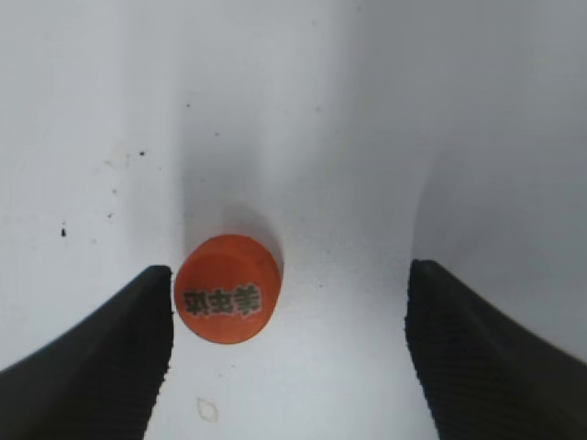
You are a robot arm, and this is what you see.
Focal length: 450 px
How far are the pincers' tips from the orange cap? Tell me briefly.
Estimated at 17 mm.

